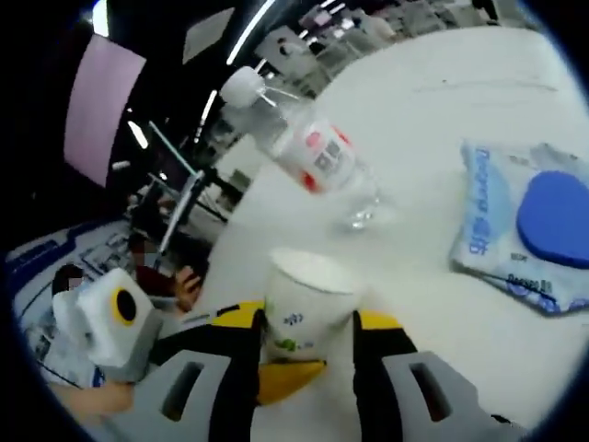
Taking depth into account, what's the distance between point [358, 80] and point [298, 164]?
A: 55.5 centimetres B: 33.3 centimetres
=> A: 55.5 centimetres
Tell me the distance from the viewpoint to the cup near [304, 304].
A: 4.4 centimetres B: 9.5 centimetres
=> B: 9.5 centimetres
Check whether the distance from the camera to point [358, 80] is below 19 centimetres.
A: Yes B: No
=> B: No
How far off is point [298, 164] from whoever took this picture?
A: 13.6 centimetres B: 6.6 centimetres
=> A: 13.6 centimetres
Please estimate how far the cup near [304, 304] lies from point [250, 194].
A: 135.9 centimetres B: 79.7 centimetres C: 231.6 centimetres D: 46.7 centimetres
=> D: 46.7 centimetres
